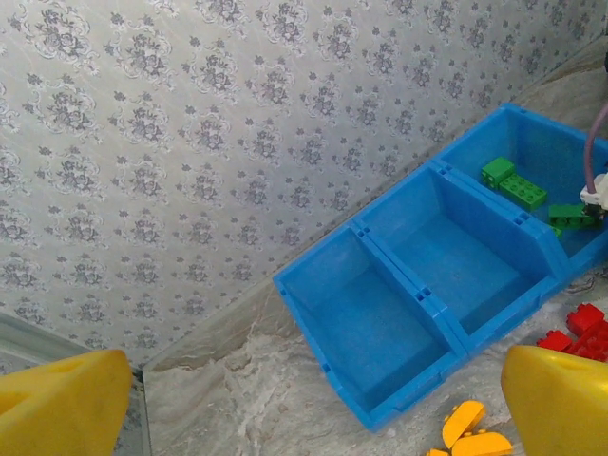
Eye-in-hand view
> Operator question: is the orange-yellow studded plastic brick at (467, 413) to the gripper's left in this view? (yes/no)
no
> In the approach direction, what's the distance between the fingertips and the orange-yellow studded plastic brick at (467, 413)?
228 mm
